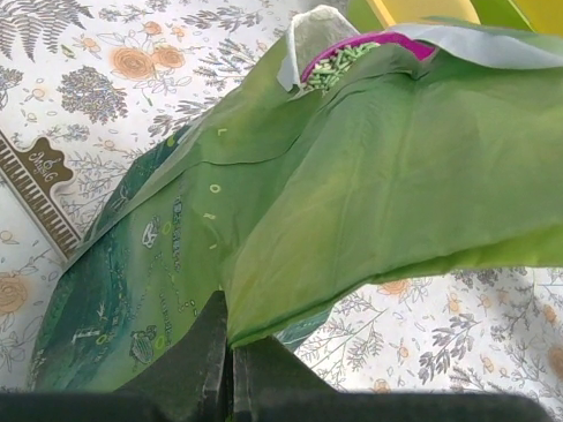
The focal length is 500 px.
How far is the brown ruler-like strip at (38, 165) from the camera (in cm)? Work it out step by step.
Physical span ≈ 4.3 cm
Edge pixels: (10, 186), (59, 151)
Apparent span = √((59 − 10)² + (186 − 151)²) = 60 px
Distance from the camera = focal length × physical span ÷ apparent span = 500 × 4.3 ÷ 60 = 35.8 cm
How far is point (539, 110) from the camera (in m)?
0.098
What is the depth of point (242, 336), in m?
0.104
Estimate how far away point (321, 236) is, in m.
0.108
